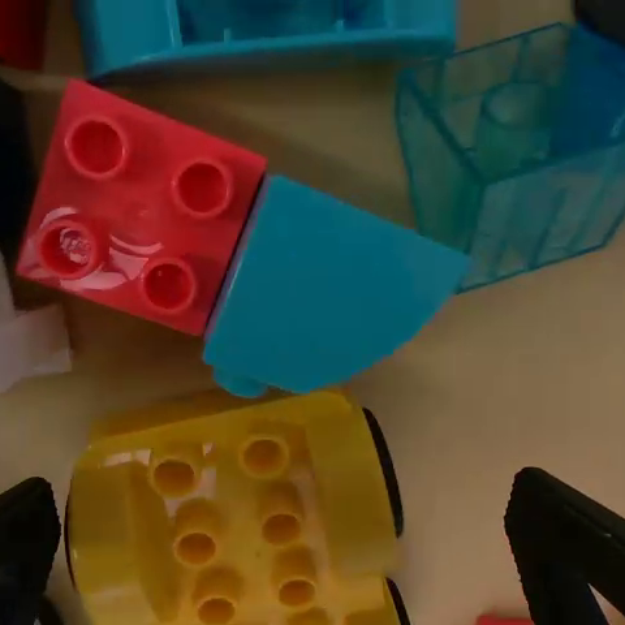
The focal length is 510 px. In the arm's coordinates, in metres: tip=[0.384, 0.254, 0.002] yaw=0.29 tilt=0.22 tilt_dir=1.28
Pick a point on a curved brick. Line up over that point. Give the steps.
Curved brick: pixel (328, 287)
Where the gripper would land: (282, 501)
Gap right in the image ≈ 0.007 m
Gap up in the image ≈ 0.042 m
Image right, in the arm's axes = (cos(yaw), sin(yaw)) = (cos(0.29), sin(0.29)) = (0.958, 0.286)
Image up, in the arm's axes = (-sin(yaw), cos(yaw)) = (-0.286, 0.958)
Move = gap right · image right + gap up · image up = 0.007 · (0.958, 0.286) + 0.042 · (-0.286, 0.958) = (-0.005, 0.042) m
Target = tip + move = (0.384, 0.254) + (-0.005, 0.042) = (0.379, 0.296) m
Length of the move = √((-0.005)² + 0.042²) = 0.042 m
Lined up before the move (within 0.02 m)? 0.042 ≥ 0.02, so no
